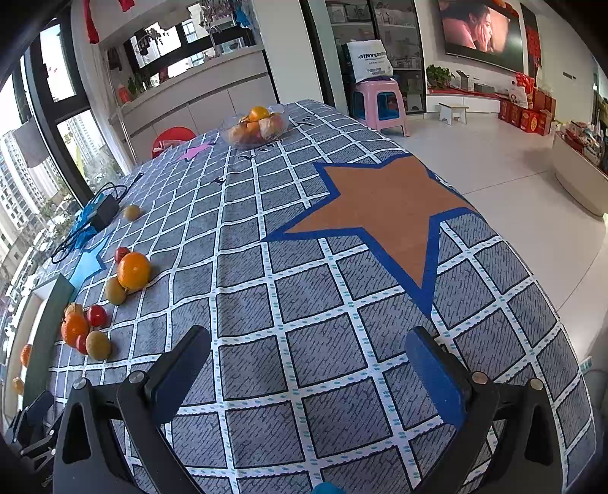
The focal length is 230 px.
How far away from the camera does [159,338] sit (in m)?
0.142

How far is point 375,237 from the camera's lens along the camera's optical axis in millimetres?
160

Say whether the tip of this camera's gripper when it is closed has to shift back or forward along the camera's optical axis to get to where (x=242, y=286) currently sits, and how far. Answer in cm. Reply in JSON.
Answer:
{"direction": "forward", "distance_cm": 2.9}

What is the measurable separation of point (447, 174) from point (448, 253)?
50.11 inches

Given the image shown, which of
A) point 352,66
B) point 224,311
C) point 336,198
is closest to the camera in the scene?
point 224,311

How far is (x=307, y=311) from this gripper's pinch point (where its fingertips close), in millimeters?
9

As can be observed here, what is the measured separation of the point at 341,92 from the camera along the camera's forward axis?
1.263m

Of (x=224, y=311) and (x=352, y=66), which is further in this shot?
(x=352, y=66)

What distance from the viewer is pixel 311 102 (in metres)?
0.479

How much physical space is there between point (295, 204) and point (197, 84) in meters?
1.532

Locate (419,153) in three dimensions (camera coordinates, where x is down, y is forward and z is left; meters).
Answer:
(-0.681, 1.278, -0.727)

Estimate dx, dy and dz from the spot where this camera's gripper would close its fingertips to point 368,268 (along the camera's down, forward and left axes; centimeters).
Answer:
(-3.1, 1.6, -3.8)

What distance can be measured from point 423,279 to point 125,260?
0.239m

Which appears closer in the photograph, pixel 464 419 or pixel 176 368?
pixel 464 419

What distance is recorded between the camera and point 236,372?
118 millimetres

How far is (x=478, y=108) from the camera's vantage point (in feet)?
5.404

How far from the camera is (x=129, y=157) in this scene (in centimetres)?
120.5

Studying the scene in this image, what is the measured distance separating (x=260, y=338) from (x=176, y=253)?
13.3cm

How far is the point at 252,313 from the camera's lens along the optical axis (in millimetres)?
143

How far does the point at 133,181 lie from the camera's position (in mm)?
446

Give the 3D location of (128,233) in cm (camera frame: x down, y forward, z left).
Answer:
(-3.7, 26.7, 25.6)

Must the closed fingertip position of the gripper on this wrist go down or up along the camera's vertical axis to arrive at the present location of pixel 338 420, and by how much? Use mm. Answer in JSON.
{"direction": "down", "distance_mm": 41}

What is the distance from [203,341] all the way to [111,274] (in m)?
0.224

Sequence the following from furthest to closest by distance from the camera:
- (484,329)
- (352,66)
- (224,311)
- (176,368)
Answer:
(352,66), (224,311), (484,329), (176,368)

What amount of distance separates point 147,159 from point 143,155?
46 millimetres

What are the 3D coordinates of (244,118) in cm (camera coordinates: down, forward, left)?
(-25.9, 36.7, 11.4)

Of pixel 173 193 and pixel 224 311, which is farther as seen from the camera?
pixel 173 193
